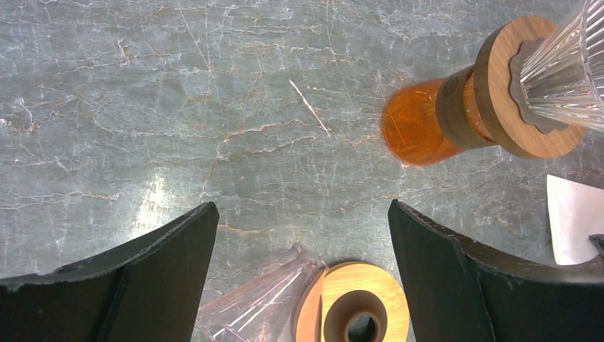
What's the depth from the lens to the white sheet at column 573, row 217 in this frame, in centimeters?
about 41.2 centimeters

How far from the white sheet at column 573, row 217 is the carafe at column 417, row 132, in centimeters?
about 30.3 centimeters

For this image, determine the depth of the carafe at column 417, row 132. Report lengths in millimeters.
about 289 millimeters

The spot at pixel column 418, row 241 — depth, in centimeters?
about 11.1 centimeters

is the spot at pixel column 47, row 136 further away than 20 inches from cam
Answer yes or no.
no

